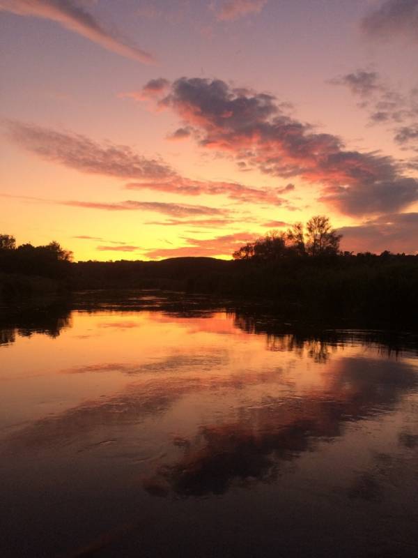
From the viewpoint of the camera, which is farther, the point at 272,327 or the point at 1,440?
the point at 272,327

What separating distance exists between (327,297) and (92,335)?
2285cm

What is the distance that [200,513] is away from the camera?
17.0ft

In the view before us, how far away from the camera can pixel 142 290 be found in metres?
78.2

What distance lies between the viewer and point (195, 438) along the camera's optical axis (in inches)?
292

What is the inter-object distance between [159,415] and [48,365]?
6.00 m

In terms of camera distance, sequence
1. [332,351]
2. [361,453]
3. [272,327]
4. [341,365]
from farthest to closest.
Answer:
[272,327]
[332,351]
[341,365]
[361,453]

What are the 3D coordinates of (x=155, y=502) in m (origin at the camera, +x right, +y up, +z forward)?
(-0.62, -2.59, 5.40)

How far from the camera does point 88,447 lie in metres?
7.00

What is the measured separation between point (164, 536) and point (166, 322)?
21.1 meters

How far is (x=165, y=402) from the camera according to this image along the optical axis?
9461 millimetres

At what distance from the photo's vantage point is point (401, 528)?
497 centimetres

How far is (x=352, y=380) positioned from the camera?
11852mm

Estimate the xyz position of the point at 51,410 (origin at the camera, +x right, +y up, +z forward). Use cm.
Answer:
(-300, -251, 891)

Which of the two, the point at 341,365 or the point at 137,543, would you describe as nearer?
the point at 137,543

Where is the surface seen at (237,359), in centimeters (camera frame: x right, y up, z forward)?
(88, -252, 1457)

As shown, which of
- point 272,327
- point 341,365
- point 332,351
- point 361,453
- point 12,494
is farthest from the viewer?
point 272,327

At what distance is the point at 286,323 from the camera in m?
26.1

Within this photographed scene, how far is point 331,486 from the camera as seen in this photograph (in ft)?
19.3

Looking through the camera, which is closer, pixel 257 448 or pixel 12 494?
pixel 12 494

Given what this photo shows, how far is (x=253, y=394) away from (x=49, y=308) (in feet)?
96.5

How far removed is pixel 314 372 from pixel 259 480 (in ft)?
23.1

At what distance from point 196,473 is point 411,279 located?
26159 mm
